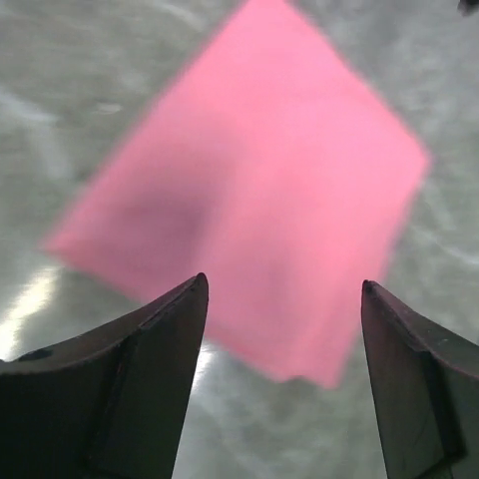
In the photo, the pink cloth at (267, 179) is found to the left of the gripper.
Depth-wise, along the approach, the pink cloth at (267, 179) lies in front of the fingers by 152 millimeters.
